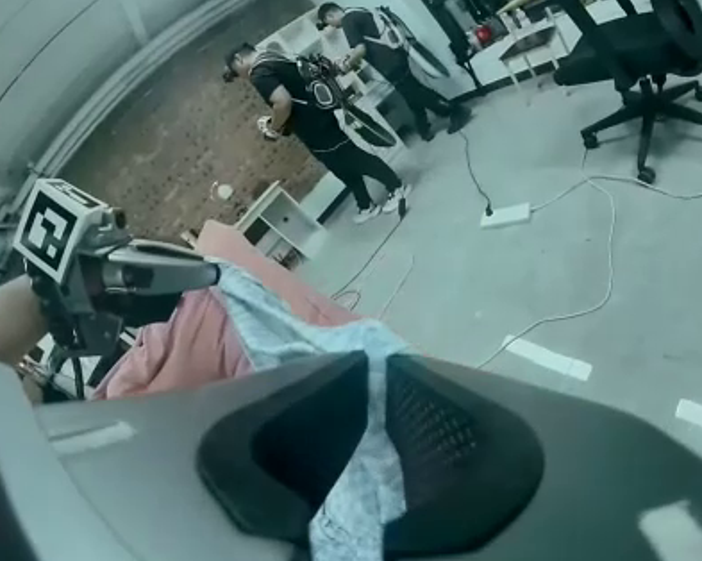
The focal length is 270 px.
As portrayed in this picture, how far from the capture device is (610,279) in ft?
2.04

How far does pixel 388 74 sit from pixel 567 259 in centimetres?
211.7

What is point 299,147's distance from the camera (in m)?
2.91

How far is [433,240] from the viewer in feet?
4.71

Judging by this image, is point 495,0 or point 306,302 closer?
point 306,302

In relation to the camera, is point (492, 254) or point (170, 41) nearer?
point (492, 254)

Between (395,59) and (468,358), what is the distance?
230.4 centimetres

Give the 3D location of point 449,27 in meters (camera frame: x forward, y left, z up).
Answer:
(1.913, -0.979, 2.594)

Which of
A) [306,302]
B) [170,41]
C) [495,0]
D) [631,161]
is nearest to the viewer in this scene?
[306,302]

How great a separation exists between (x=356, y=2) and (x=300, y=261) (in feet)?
9.90

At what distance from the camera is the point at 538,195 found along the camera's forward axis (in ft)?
3.32

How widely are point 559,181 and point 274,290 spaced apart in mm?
1258

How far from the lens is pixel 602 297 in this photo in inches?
24.33

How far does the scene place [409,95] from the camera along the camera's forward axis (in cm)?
208.0

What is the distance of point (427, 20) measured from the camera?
189.3 centimetres

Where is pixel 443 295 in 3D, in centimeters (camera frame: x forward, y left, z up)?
(115.3, -40.4, -7.5)

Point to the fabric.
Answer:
[349,524]

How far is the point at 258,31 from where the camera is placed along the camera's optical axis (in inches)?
90.94
